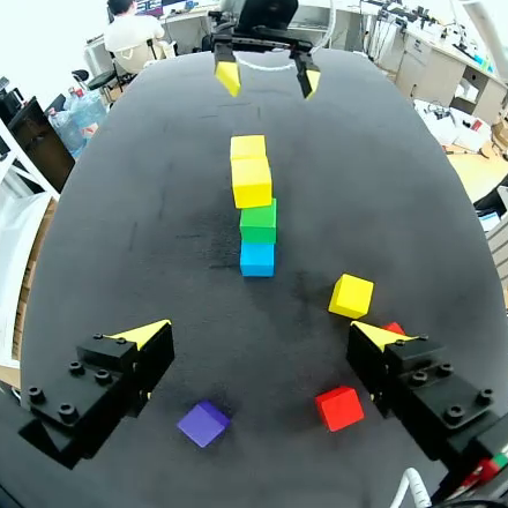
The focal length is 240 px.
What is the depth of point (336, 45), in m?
2.091
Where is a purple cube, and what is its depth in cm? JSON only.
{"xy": [206, 421], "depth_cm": 15.0}
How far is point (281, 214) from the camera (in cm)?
27.7
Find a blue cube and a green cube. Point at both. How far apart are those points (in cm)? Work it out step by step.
Blue cube: at (256, 256), depth ≈ 21.8 cm
Green cube: at (256, 219), depth ≈ 20.3 cm
Difference across the image ≈ 3.2 cm
Depth difference = 21.8 − 20.3 = 1.5 cm
Distance = √(difference across the image² + depth difference²) = √(3.2² + 1.5²) = 3.5 cm
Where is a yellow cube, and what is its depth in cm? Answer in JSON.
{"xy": [352, 291], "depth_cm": 20.1}
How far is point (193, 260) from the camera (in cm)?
25.2
